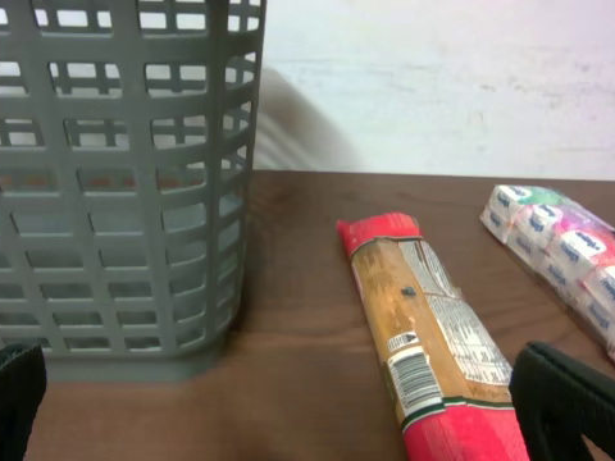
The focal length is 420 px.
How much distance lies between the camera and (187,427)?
26.1 cm

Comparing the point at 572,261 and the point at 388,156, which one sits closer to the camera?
the point at 572,261

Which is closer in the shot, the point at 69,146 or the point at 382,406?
the point at 69,146

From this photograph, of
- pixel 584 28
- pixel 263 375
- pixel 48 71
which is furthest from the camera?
pixel 584 28

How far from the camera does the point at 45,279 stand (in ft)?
0.693

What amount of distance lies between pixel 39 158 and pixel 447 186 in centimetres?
54.1

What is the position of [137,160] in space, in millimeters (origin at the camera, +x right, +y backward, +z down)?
(-75, -178, -31)

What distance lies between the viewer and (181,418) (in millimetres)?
266

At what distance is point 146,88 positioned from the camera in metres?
0.161

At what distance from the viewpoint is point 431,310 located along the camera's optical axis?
12.61 inches

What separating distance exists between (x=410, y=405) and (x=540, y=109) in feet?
1.681

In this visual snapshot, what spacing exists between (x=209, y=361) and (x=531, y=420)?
24.8 centimetres

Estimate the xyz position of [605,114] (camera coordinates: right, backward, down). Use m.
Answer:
(0.421, -0.607, -0.164)

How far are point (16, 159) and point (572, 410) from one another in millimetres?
206

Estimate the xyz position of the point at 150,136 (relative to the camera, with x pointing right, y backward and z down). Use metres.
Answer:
(-0.067, -0.173, -0.040)

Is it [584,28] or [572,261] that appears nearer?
[572,261]

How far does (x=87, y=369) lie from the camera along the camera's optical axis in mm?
273

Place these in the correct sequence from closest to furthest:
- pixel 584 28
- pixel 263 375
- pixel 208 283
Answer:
pixel 208 283
pixel 263 375
pixel 584 28

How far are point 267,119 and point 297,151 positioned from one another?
0.215ft

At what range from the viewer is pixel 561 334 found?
358 millimetres

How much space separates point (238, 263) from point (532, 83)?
1.694ft

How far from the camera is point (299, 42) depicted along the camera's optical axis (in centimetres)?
53.9

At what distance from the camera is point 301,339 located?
0.334 metres
